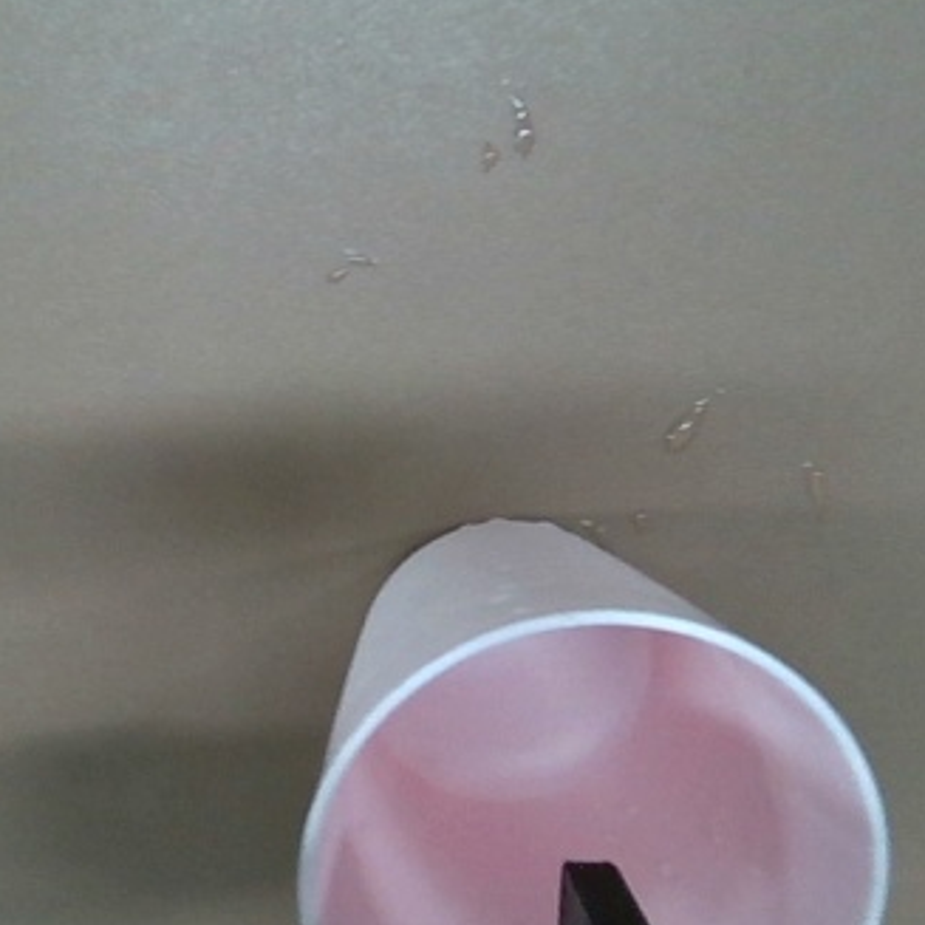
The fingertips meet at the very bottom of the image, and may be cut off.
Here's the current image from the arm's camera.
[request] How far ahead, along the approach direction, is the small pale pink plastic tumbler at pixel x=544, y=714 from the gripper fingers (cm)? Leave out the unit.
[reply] 5.3
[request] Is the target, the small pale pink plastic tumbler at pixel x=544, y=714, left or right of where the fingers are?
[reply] right
